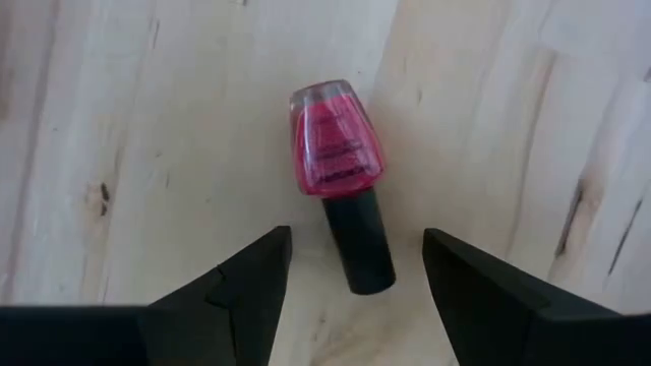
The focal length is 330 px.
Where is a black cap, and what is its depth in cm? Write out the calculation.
Position in the image: (363, 244)
Edge pixels: (338, 249), (385, 237)
Apparent size = sqrt((385 - 338)^2 + (249 - 237)^2) = 49 px
True size: about 1.5 cm
Depth = focal length * true size / apparent size = 330 * 1.5 / 49 = 10.1 cm
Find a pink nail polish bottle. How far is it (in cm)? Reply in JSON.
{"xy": [338, 151], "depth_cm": 8.9}
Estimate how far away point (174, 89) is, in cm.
9.9
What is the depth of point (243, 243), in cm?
10.8
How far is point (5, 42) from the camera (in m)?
0.094
